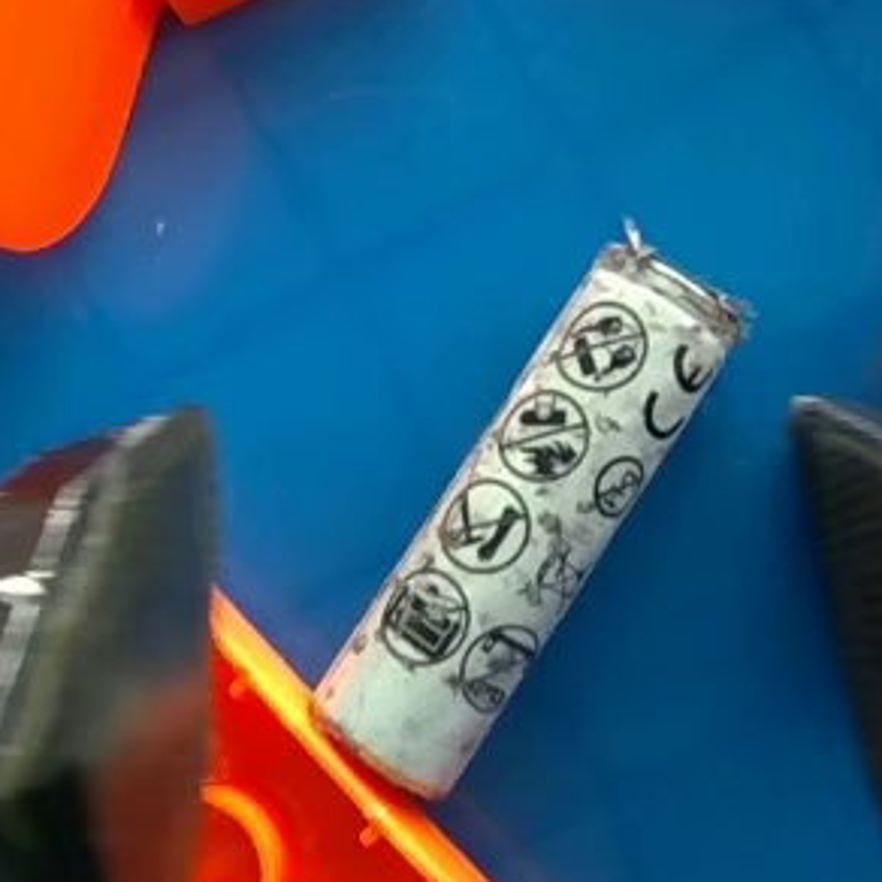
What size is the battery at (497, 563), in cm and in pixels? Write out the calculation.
Real size ≈ 4.7 cm
Edges: (369, 762), (686, 274)
Size in pixels = √((686 − 369)² + (762 − 274)²) = 582 px
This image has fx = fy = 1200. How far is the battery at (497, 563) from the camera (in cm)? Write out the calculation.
Depth = focal length × real size / size in pixels = 1200 × 4.7 / 582 = 9.7 cm
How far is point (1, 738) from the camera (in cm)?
6.1
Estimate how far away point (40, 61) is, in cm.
10.8
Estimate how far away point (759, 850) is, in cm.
9.6
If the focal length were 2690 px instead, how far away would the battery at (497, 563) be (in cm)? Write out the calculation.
Depth = focal length × real size / size in pixels = 2690 × 4.7 / 582 = 21.7 cm
